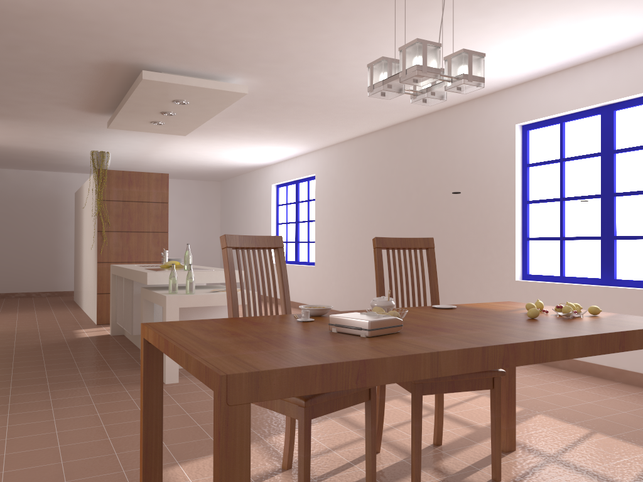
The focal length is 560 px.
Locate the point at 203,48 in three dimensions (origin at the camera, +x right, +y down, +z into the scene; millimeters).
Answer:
(-885, -1447, 4186)

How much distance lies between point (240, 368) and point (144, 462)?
3.11 feet

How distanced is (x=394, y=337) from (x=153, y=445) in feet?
3.11

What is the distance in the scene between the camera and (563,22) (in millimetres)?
3682

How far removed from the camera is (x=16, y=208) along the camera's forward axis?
10.8 meters

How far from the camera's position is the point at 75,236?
10127mm

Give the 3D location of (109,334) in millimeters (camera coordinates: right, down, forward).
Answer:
(-2414, 1069, 6343)

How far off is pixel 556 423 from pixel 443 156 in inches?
135

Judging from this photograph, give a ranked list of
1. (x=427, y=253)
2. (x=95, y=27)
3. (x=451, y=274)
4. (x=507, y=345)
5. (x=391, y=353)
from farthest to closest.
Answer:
(x=451, y=274) > (x=95, y=27) > (x=427, y=253) > (x=507, y=345) > (x=391, y=353)

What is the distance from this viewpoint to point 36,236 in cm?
1100

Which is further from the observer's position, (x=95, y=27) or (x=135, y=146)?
(x=135, y=146)

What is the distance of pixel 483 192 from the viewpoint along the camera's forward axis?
5.47 metres

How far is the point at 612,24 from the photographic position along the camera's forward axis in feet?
12.1

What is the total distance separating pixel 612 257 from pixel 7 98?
19.0 feet

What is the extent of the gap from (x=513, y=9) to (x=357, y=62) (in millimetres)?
1356

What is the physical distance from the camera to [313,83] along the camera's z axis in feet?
16.6

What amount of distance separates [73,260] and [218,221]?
315 cm

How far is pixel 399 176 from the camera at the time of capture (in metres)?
6.69

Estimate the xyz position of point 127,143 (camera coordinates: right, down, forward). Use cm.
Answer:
(-281, -141, 805)

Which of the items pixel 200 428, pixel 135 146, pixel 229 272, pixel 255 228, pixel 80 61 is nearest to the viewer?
pixel 229 272

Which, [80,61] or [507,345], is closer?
[507,345]

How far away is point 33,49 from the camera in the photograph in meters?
4.22

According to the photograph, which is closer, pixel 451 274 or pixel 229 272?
pixel 229 272
